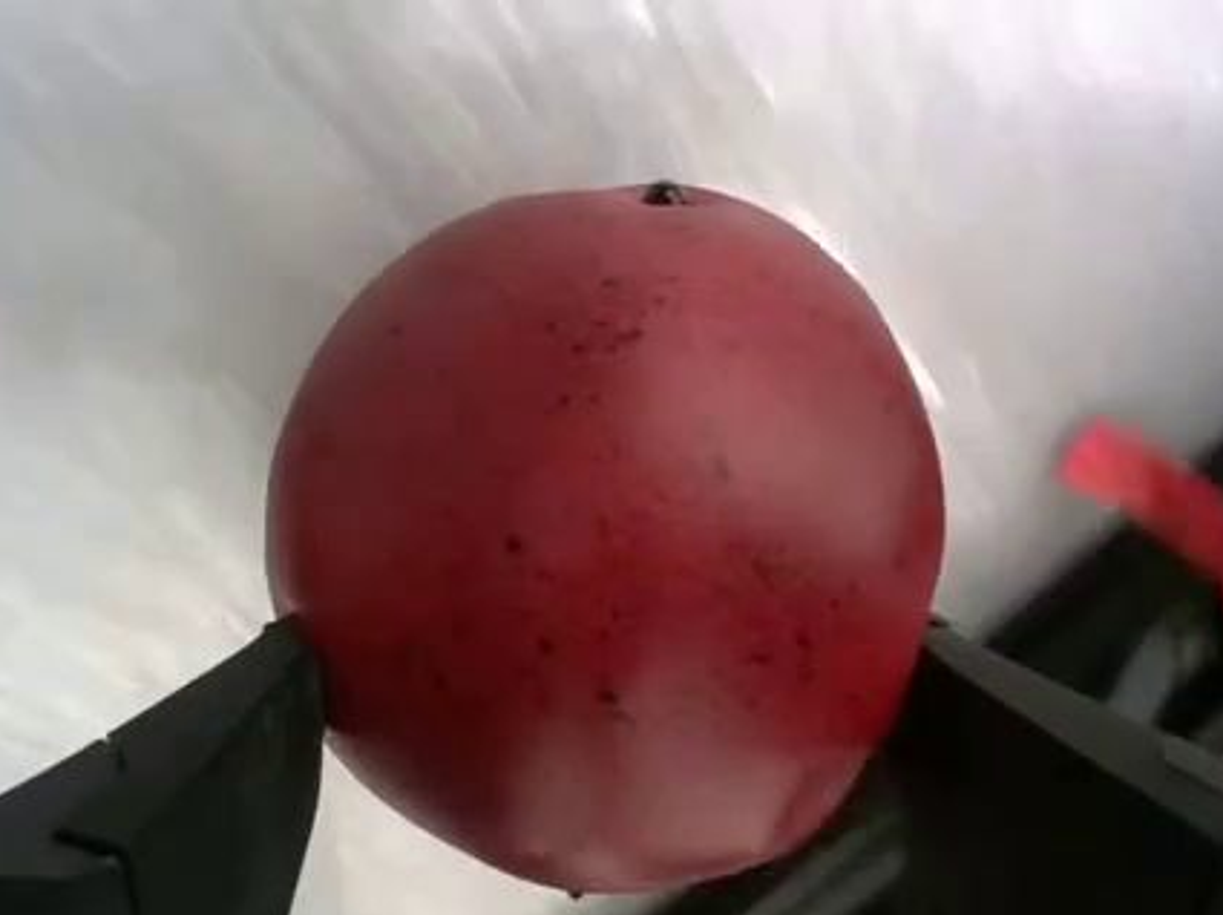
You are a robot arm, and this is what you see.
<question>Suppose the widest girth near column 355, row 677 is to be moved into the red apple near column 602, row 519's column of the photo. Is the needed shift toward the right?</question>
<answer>Yes.</answer>
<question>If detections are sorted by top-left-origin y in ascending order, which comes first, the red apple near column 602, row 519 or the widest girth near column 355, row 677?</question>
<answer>The red apple.</answer>
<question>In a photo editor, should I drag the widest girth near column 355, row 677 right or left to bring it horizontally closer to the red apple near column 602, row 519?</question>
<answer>Right.</answer>
